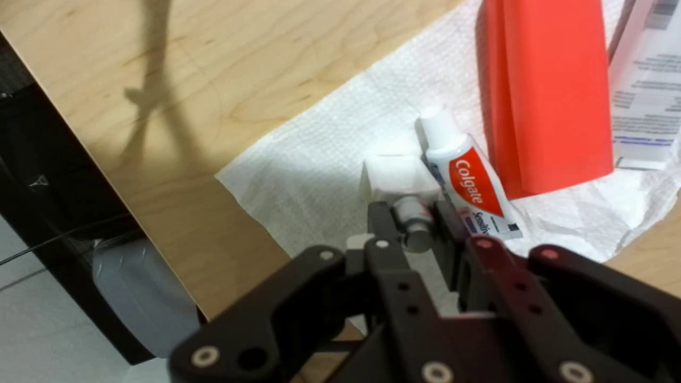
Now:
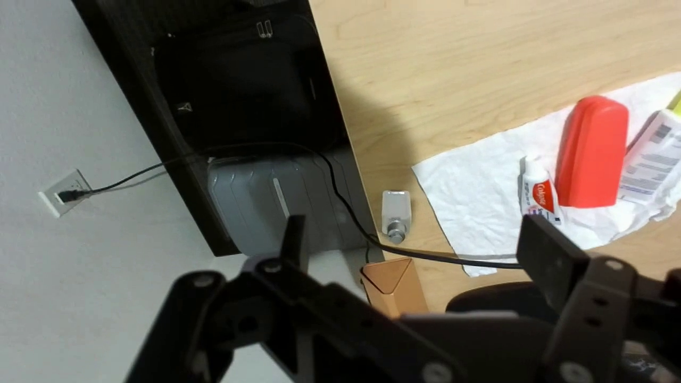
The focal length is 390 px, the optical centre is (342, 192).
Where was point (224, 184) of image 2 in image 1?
[113, 271]
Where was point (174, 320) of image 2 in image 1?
on the gripper
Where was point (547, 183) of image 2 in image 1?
[472, 156]
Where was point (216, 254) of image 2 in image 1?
[131, 362]
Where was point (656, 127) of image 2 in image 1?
[652, 1]
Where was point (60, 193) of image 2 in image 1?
out of view
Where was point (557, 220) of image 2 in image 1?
[514, 229]
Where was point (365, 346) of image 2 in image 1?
on the gripper
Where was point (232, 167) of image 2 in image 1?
[120, 248]
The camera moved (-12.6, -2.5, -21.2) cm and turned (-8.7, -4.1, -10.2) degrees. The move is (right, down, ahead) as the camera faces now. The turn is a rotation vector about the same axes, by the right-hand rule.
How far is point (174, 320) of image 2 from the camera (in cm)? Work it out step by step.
Same point in image 1: it moves with the camera, so can't triangulate
Depth ≈ 9.3 cm
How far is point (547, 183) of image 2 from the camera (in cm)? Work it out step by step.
Same point in image 1: (472, 156)
Lens distortion: small
Without the rotation = (472, 156) rotated by (8.7, 4.1, 10.2) degrees = (517, 121)
Disparity in y = 121 − 183 = -62 px
Pixels from centre = 121 − 192 = -71 px
Depth = (focal length × move down − pixels from centre × move ahead) ÷ disparity = (390 × (-2.5) − (-71) × (-21.2)) ÷ (-62) = (-975 − 1505.2) ÷ (-62) = -2480.2 ÷ (-62) = 40.0 cm
